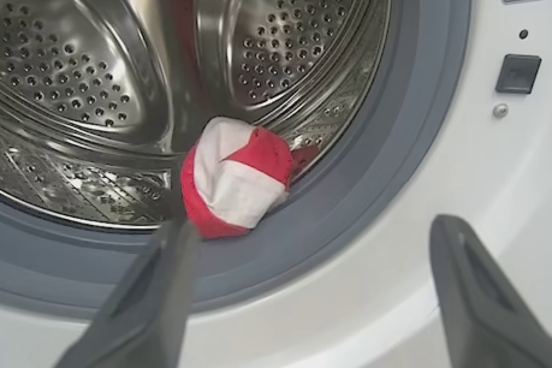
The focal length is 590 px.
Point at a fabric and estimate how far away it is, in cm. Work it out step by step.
Pixel: (239, 162)
Opposite edges: (216, 237), (253, 126)
Apparent size = √((253 − 216)² + (237 − 126)²) = 117 px
Actual size ≈ 7.9 cm
Distance from the camera = focal length × actual size / apparent size = 590 × 7.9 / 117 = 39.8 cm
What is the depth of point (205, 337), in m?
0.366
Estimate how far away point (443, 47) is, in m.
0.298
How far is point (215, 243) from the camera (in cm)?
38.7
